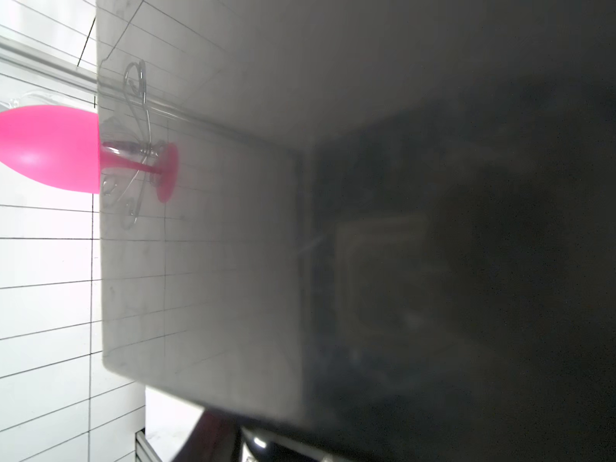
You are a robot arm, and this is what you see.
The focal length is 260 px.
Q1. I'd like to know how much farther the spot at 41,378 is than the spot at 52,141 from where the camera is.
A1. around 209 mm

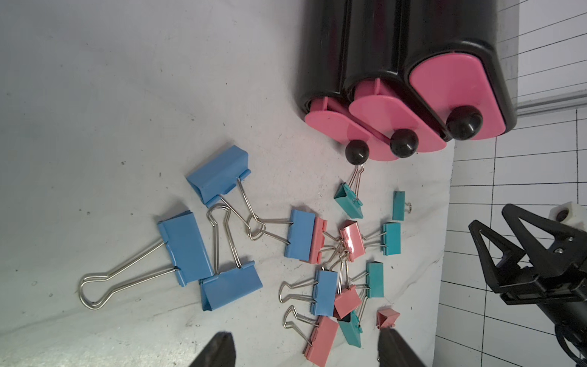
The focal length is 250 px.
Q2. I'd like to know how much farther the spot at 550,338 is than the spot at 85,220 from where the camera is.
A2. around 380 mm

